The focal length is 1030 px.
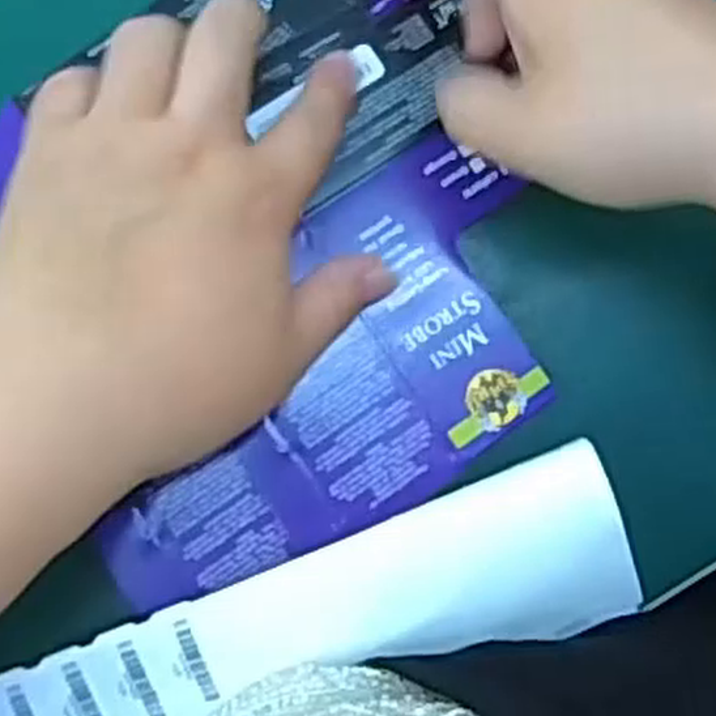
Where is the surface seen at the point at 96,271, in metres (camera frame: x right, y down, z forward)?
(-0.065, -0.022, 0.255)

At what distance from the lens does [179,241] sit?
10.45 inches

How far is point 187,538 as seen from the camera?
1.065ft

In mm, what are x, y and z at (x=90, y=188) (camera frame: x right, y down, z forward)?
(-69, -44, 263)

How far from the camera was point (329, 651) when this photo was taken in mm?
295

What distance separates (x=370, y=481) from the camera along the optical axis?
0.329 metres

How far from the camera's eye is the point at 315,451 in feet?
1.076

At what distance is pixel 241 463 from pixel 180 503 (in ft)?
0.071

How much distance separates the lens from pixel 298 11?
343 mm

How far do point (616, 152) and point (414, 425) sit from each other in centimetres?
11.2

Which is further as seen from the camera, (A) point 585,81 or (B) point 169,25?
(B) point 169,25

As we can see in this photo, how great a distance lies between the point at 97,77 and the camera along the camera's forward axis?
28.2cm

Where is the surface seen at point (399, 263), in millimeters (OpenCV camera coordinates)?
(14, -32, 334)

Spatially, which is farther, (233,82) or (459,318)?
(459,318)

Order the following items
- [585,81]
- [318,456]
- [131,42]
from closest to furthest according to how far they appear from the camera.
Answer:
[585,81], [131,42], [318,456]

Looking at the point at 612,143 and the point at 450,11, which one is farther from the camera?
the point at 450,11

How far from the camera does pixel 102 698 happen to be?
0.296m

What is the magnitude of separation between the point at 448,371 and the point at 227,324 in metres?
0.092

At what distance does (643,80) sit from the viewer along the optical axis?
25.6 centimetres

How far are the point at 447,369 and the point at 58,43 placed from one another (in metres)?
0.173

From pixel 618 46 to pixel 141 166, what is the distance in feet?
0.422

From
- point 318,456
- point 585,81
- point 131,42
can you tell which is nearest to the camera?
point 585,81

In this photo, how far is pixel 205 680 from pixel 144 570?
1.66 inches
